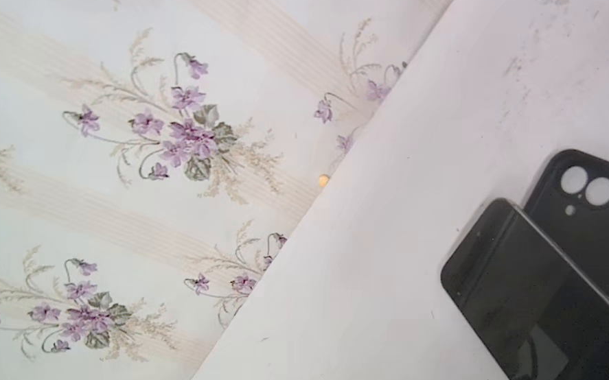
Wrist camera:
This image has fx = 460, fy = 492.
distance from the surface at x=495, y=220 to the surface at x=475, y=7?
About 182 mm.
How far does the camera sit from the surface at x=495, y=220?
About 289 mm.
If I'm looking through this camera, how far away is the surface at x=78, y=343?
About 518 mm.
ok so the surface at x=242, y=280 and the surface at x=475, y=7, which one is further away from the camera in this shot
The surface at x=242, y=280.
Length of the straight line joining the surface at x=294, y=327 and the surface at x=242, y=280?
About 116 mm.
